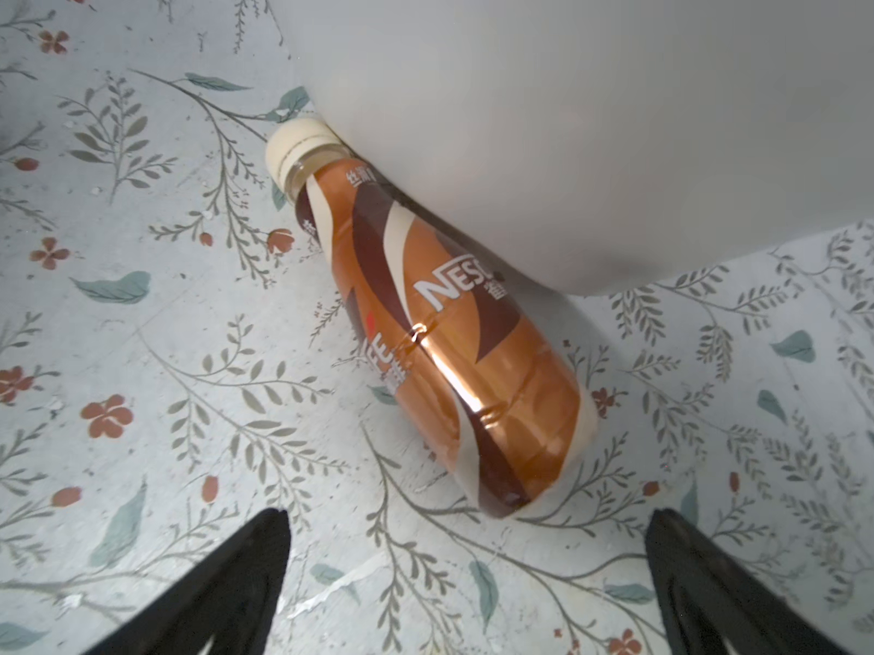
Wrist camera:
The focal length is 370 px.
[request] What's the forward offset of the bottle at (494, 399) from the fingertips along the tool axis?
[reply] approximately 3.2 cm
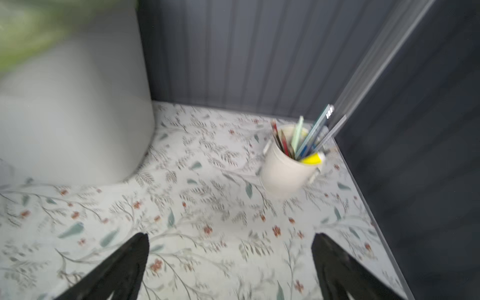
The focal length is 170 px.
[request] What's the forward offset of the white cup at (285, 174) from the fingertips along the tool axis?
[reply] approximately 18.8 cm
